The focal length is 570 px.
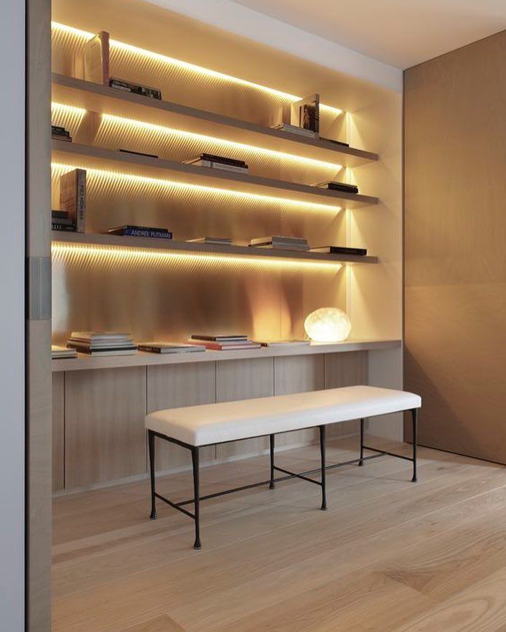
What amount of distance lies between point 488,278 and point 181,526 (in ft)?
7.24

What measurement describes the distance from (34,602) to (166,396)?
1.95 metres

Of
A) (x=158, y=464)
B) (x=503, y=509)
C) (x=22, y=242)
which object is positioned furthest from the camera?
(x=158, y=464)

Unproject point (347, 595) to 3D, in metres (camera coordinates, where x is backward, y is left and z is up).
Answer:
(-1.79, -0.30, -0.88)

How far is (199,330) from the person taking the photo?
11.0 ft

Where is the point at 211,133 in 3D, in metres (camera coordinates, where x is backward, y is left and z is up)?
(-3.28, 0.24, 1.05)

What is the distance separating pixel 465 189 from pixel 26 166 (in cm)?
291

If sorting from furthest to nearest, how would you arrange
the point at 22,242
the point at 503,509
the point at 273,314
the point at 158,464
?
the point at 273,314, the point at 158,464, the point at 503,509, the point at 22,242

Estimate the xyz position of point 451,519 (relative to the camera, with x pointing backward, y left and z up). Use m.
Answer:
(-2.40, -0.84, -0.86)

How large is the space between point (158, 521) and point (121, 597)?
63 centimetres

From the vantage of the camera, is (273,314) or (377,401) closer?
(377,401)

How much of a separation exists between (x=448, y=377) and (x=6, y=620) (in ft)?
9.74

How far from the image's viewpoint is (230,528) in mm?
2334

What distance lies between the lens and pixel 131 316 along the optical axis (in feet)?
10.2

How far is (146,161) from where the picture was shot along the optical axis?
2.81m

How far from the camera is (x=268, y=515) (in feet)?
8.10

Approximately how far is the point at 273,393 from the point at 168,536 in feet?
4.62

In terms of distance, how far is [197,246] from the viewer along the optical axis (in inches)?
117

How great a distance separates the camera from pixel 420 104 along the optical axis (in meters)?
3.68

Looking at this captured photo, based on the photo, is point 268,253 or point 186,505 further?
point 268,253

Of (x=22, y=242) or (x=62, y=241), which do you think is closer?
(x=22, y=242)

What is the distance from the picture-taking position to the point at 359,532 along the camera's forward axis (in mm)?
2279

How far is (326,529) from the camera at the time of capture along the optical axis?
2316 millimetres
